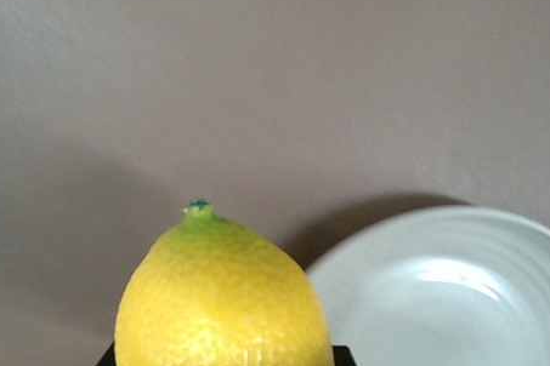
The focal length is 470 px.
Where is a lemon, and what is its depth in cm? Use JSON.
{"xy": [224, 353], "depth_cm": 11.5}
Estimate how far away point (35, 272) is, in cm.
22.7
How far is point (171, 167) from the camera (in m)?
0.225
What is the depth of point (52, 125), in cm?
21.7
